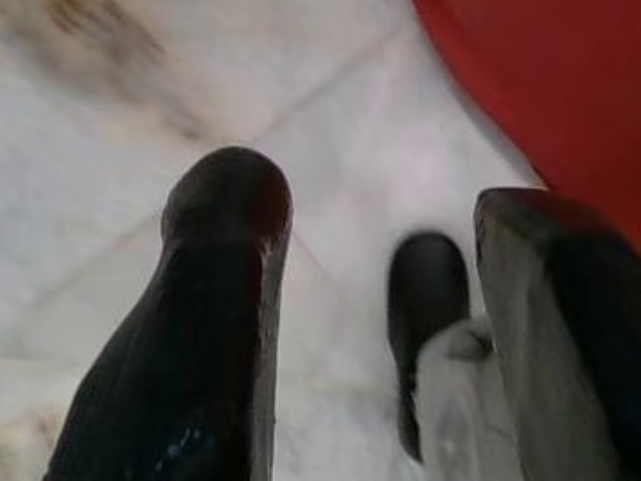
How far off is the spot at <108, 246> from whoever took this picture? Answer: ~65.6cm.
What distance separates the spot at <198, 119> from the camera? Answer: ~64.2cm.
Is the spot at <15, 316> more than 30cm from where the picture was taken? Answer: Yes.
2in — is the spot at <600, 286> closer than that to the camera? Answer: No.
